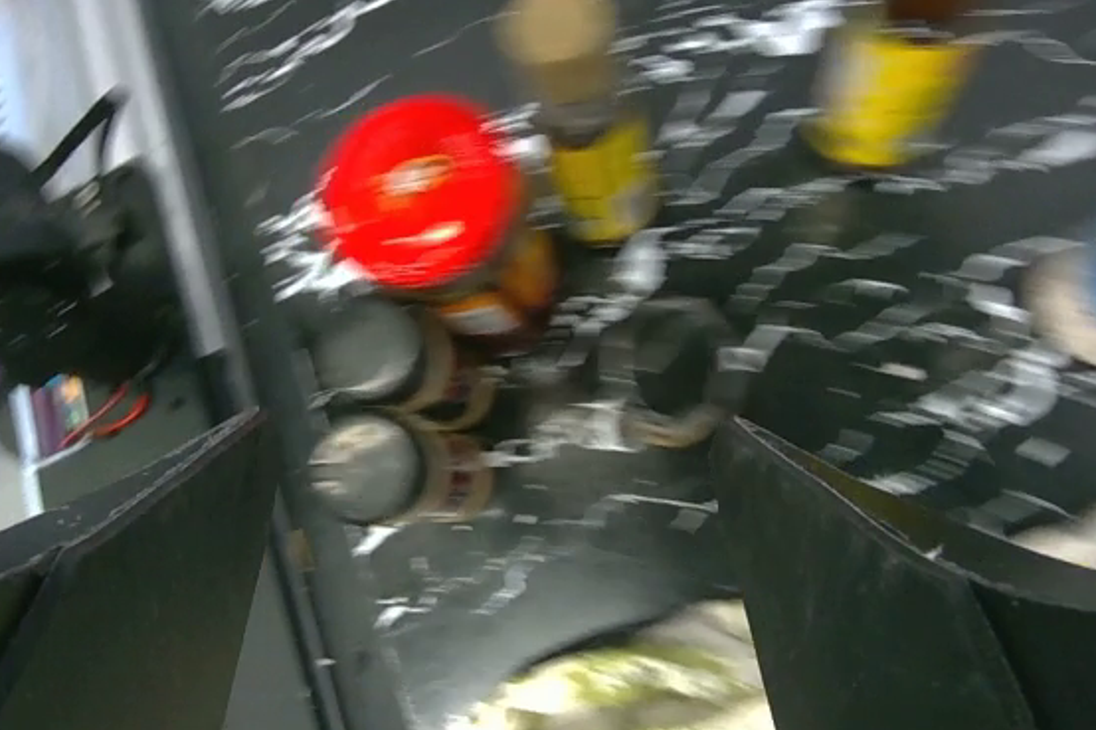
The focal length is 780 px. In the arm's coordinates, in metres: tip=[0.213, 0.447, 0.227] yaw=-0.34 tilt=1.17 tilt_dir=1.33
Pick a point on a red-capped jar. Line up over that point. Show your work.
Red-capped jar: at (422, 190)
Where the gripper would land: (603, 506)
Error right in the picture ≈ -0.039 m
Error up in the picture ≈ 0.091 m
Picture right, in the arm's axes = (cos(yaw), sin(yaw)) = (cos(-0.34), sin(-0.34)) = (0.943, -0.333)
Picture up, in the arm's axes = (-sin(yaw), cos(yaw)) = (0.333, 0.943)
Move = error right · picture right + error up · picture up = -0.039 · (0.943, -0.333) + 0.091 · (0.333, 0.943) = (-0.006, 0.099) m
Goal = tip + move = (0.213, 0.447) + (-0.006, 0.099) = (0.207, 0.546) m
Length of the move = √((-0.006)² + 0.099²) = 0.099 m
Lined up before the move (within 0.02 m)? 0.099 ≥ 0.02, so no
